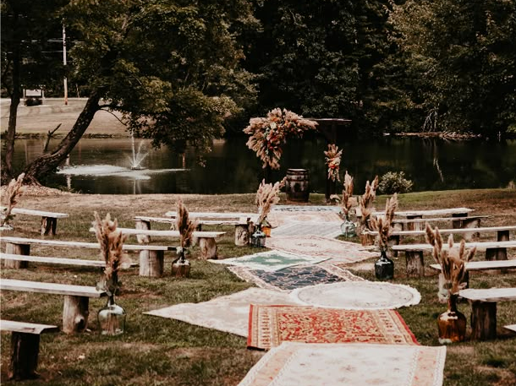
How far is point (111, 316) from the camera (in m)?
7.520
